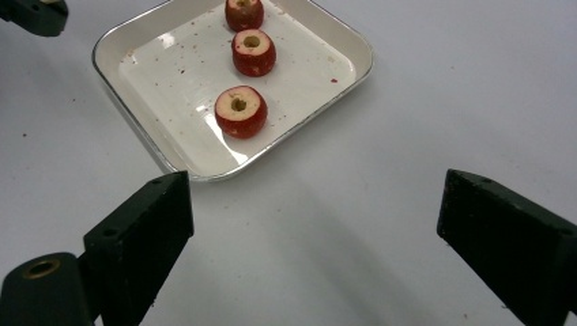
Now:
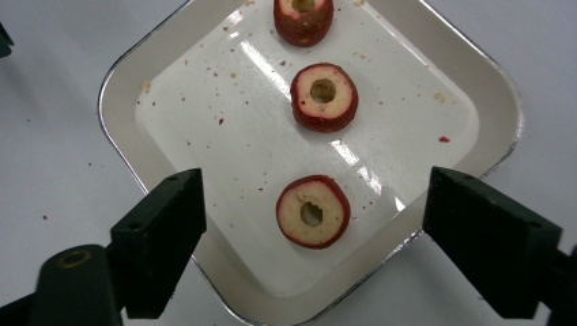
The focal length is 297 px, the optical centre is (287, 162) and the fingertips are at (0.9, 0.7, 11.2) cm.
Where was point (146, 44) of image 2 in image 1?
[136, 20]
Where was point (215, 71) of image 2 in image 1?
[182, 45]
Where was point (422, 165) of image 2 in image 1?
[320, 94]
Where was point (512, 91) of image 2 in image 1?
[366, 45]
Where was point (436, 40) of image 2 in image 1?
[325, 26]
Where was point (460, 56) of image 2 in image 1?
[339, 33]
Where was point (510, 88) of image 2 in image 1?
[365, 44]
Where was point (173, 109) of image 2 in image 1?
[148, 65]
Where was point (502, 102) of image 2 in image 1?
[364, 53]
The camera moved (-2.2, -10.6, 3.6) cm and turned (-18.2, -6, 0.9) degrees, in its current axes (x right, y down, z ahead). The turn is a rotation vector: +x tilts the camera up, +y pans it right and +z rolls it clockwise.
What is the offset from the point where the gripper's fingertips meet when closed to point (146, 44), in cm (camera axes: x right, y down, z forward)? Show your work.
Match in image 1: (136, 20)
Lens distortion: small
Without the rotation = (136, 20) rotated by (18.2, 6, -0.9) degrees = (140, -106)
Shift in y = -106 - 44 = -150 px
Pixels from centre = -106 - 162 = -268 px
Depth = (focal length * move down - pixels from centre * move ahead) / shift = (297 * (-10.6) - (-268) * 3.6) / (-150) = (-3148.2 - (-964.8)) / (-150) = -2183.4 / (-150) = 14.6 cm
Right of the camera ≈ -7.0 cm
Down from the camera ≈ -5.9 cm
Offset = (right, down, depth) - fingertips = (-7.0, -5.9, 14.6) - (0.9, 0.7, 11.2) = (-7.9, -6.6, 3.4) cm
Between the fingers? no
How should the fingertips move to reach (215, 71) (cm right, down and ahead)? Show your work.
Match in image 1: (182, 45)
Lens distortion: small
Without the rotation = (182, 45) rotated by (18.2, 6, -0.9) degrees = (196, -75)
Shift in y = -75 - 71 = -146 px
Pixels from centre = -75 - 162 = -237 px
Depth = (focal length * move down - pixels from centre * move ahead) / shift = (297 * (-10.6) - (-237) * 3.6) / (-146) = (-3148.2 - (-853.2)) / (-146) = -2295 / (-146) = 15.7 cm
Right of the camera = (x - centre x) * depth / focal length = (215 - 287) * 15.7 / 297 = -3.8 cm
Down from the camera = (y - centre y) * depth / focal length = (71 - 162) * 15.7 / 297 = -4.8 cm
Offset = (right, down, depth) - fingertips = (-3.8, -4.8, 15.7) - (0.9, 0.7, 11.2) = (-4.7, -5.5, 4.5) cm
Between the fingers? no
